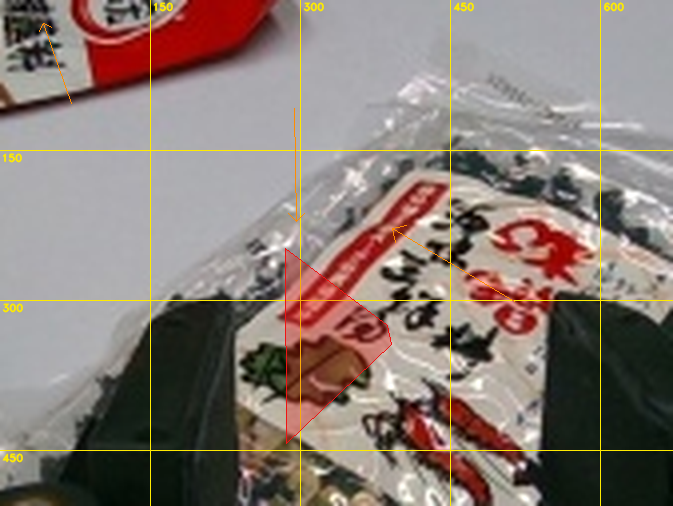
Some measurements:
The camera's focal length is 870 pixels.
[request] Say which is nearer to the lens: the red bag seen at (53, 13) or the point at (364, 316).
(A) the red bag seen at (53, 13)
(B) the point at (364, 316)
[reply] (B)
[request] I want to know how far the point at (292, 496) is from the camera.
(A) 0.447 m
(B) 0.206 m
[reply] (B)
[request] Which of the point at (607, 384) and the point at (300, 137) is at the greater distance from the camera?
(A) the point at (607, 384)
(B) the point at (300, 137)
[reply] (B)
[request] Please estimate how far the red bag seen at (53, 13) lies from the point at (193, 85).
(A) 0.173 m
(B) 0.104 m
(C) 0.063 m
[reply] (B)
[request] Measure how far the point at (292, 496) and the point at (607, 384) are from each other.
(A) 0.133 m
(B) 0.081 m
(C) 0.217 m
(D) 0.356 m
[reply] (A)
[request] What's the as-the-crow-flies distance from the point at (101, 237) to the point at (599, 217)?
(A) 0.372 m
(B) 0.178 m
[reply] (B)
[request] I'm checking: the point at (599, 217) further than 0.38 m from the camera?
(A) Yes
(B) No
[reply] (B)
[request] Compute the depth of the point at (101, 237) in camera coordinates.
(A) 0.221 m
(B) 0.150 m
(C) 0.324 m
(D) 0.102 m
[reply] (C)
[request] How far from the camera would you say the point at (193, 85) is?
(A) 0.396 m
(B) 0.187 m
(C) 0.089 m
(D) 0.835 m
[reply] (A)
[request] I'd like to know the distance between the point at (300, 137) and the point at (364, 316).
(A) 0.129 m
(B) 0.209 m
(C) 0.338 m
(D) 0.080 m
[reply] (A)
